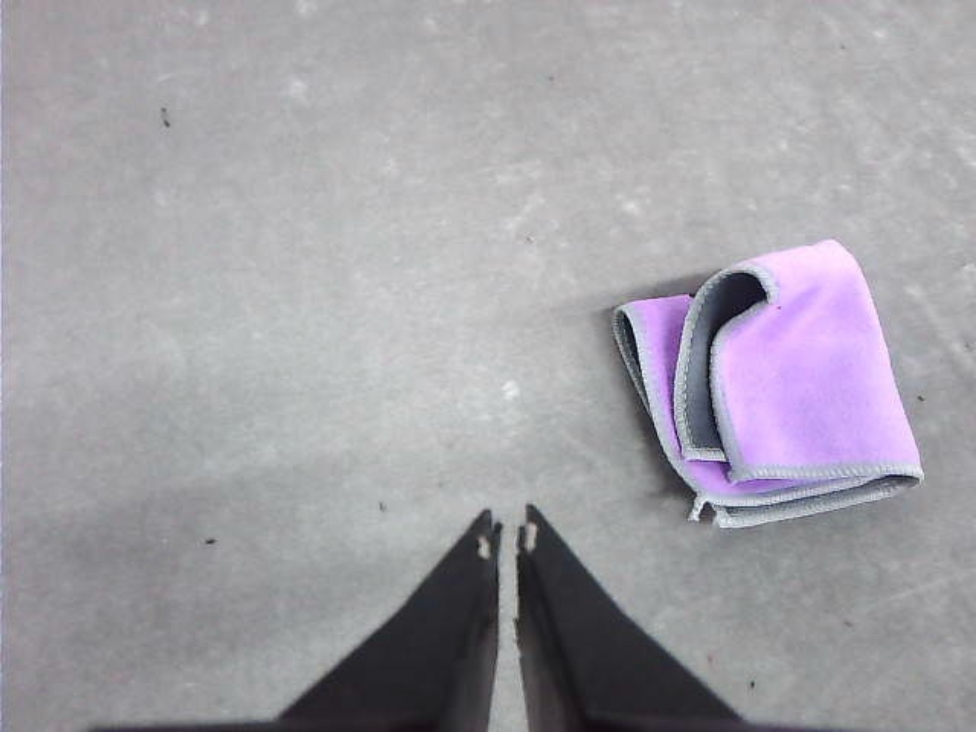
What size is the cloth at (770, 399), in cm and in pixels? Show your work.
True size ≈ 12.6 cm
Opposite edges: (727, 268), (809, 514)
Size in pixels = sqrt((809 - 727)^2 + (514 - 268)^2) = 259 px
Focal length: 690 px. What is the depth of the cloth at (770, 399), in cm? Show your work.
Distance from the camera = focal length * true size / size in pixels = 690 * 12.6 / 259 = 33.6 cm
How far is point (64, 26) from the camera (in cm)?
42.5
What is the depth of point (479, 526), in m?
0.12
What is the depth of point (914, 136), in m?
0.48
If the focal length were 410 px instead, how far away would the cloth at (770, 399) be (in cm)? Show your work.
Distance from the camera = focal length * true size / size in pixels = 410 * 12.6 / 259 = 19.9 cm
